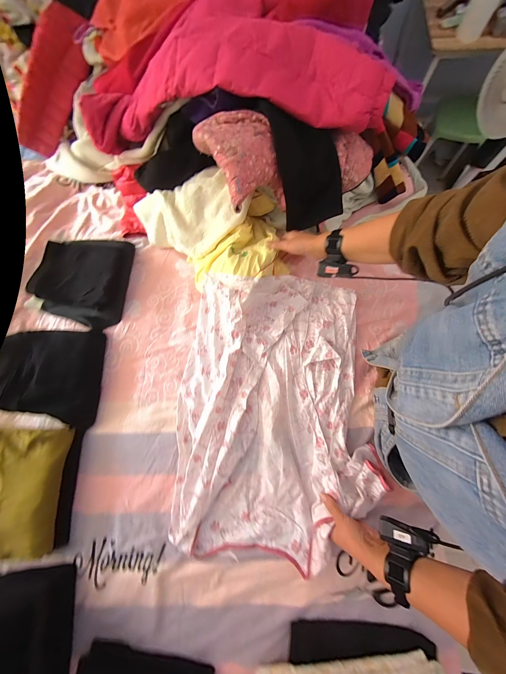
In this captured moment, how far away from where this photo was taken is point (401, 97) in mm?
582

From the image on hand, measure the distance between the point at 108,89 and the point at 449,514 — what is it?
1.03 m

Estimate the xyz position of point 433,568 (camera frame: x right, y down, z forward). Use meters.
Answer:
(0.268, 0.345, 0.367)

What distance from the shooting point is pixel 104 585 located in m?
0.50

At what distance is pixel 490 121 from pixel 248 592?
1.51 meters

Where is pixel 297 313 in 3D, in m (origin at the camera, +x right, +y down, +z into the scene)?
(0.113, -0.059, 0.626)

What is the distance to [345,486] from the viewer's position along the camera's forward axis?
1.707 feet

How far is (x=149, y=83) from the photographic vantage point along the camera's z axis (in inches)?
20.74

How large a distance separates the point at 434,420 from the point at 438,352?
7.1cm

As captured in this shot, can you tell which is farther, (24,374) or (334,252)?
(24,374)

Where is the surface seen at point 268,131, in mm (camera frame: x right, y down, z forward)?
(33, -429, 513)

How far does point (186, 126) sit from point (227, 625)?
105.9cm

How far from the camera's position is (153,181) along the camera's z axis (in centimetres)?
64.2

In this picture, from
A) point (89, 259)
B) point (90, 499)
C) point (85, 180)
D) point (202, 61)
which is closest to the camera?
point (202, 61)

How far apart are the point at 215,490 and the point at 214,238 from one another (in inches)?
23.30

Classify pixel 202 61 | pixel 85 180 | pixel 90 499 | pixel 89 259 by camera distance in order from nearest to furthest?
pixel 202 61 < pixel 90 499 < pixel 89 259 < pixel 85 180

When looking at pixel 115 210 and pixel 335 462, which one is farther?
pixel 115 210

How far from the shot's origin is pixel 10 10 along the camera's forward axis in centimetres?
75.1

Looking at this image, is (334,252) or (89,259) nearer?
(334,252)

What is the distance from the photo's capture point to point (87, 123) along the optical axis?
0.61 meters

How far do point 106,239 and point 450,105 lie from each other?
1.68 m

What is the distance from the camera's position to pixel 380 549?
0.41 m

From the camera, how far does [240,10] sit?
519 millimetres
